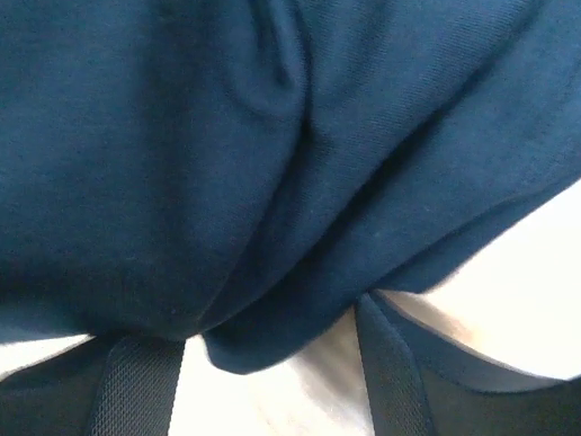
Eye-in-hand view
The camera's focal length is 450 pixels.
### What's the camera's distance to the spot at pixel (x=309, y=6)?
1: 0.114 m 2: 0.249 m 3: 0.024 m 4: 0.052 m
1: 0.114 m

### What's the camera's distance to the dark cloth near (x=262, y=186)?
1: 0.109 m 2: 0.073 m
1: 0.109 m

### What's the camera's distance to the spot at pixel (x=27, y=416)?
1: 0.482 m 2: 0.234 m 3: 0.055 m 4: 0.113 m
3: 0.055 m

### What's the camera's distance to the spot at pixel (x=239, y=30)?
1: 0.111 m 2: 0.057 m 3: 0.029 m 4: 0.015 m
1: 0.111 m

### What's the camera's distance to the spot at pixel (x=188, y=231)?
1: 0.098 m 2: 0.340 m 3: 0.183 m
1: 0.098 m

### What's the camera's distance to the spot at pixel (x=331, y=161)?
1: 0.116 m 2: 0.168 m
1: 0.116 m

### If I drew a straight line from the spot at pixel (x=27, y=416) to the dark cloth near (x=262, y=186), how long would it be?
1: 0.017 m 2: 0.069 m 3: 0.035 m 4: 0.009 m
2: 0.069 m

